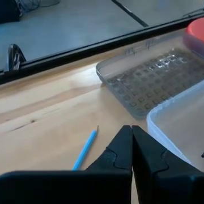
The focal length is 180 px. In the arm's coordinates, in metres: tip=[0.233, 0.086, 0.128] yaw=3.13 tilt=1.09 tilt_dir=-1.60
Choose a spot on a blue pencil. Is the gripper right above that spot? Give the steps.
Blue pencil: at (84, 153)
Spot straight below the gripper: (121, 199)
Error right in the picture ~ -0.049 m
Error up in the picture ~ 0.056 m
Picture right, in the arm's axes = (cos(yaw), sin(yaw)) = (cos(3.13), sin(3.13)) = (-1.000, 0.012)
Picture up, in the arm's axes = (-sin(yaw), cos(yaw)) = (-0.012, -1.000)
Move = error right * picture right + error up * picture up = -0.049 * (-1.000, 0.012) + 0.056 * (-0.012, -1.000) = (0.048, -0.057) m
Target = tip + move = (0.233, 0.086) + (0.048, -0.057) = (0.281, 0.029) m
Distance to move = sqrt(0.048**2 + (-0.057)**2) = 0.075 m
Lined up (within 0.02 m)? 0.075 >= 0.02, so no
